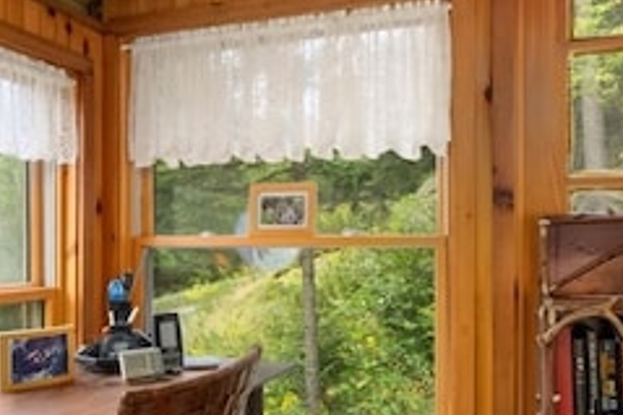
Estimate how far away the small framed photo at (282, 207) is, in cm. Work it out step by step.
Edge pixels: (247, 207), (317, 207)
Real span ≈ 23.7 cm
Span in the image = 317 - 247 = 70 px
Focal length ≈ 640 px
Distance = focal length * real span / span in the image = 640 * 23.7 / 70 = 216.7 cm
